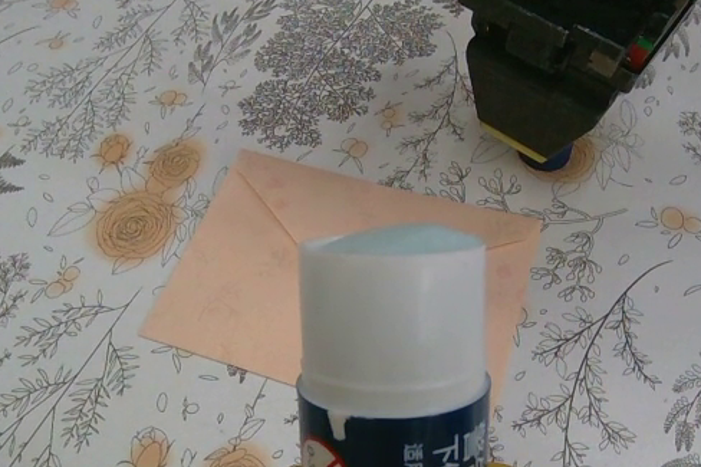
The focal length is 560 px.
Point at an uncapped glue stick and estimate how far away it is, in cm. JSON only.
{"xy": [394, 335], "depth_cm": 6.1}
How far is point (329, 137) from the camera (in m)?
0.30
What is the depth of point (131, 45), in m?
0.35
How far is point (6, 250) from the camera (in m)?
0.28
